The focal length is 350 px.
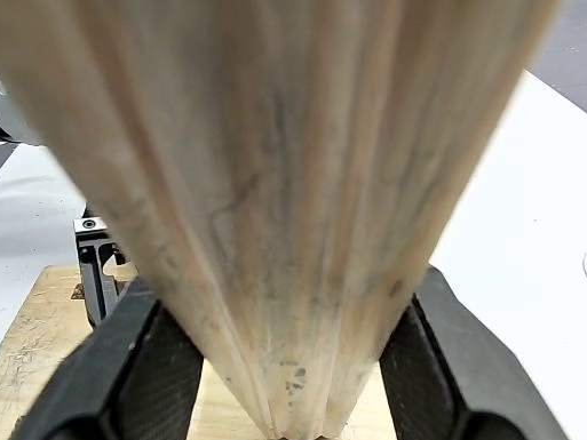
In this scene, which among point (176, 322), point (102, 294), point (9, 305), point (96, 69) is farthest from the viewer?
point (9, 305)

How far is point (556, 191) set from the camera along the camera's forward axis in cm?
29.4

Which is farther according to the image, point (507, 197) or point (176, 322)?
point (507, 197)

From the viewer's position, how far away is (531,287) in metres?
0.234

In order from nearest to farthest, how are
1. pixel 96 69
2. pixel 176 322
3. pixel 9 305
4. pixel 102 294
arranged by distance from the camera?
1. pixel 96 69
2. pixel 176 322
3. pixel 102 294
4. pixel 9 305

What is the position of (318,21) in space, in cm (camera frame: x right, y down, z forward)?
(0.2, -2.0, 3.6)

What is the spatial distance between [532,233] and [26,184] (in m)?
0.503

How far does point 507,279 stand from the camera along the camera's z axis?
9.46 inches

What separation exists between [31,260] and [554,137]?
0.500 m

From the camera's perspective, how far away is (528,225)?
10.69 inches

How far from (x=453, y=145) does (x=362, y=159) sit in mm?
11

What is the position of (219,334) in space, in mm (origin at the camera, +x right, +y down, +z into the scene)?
(-14, 22, 65)

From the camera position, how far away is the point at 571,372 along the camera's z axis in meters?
0.194

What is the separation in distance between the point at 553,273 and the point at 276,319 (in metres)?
0.253

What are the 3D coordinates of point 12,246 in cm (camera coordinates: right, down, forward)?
(-26.8, 2.5, 32.1)

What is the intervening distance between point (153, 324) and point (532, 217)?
30.2 centimetres

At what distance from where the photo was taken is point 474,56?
0.125 ft

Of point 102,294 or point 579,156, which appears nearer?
point 102,294

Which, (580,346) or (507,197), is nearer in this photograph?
(580,346)

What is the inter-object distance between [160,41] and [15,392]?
0.782 ft

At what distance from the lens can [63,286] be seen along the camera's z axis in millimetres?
243

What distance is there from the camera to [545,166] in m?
0.317

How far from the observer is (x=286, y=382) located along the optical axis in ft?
0.248
